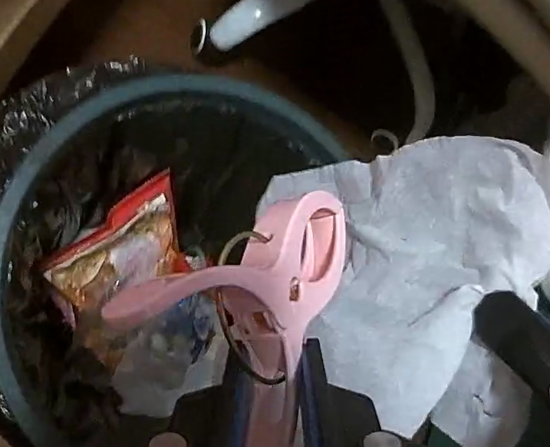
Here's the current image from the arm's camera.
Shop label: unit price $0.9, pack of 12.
Operator: How far is the wrapper at column 116, row 252 from where the picture was taken?
Robot: Approximately 39 centimetres.
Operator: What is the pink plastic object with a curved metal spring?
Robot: It is a large pink spring clip, like a clothes peg.
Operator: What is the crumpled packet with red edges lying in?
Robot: It is lying in a trash bin lined with a black plastic bag.
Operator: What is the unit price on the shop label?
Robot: The unit price is $0.9.
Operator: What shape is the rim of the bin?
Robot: The rim of the bin is round.
Operator: Out of the surface at column 90, row 5 and the surface at column 294, row 290, which one is the farther away?
Robot: The surface at column 90, row 5.
Operator: Please report the distance between the lens and the pink clip at column 277, row 275.
Robot: Approximately 12 centimetres.
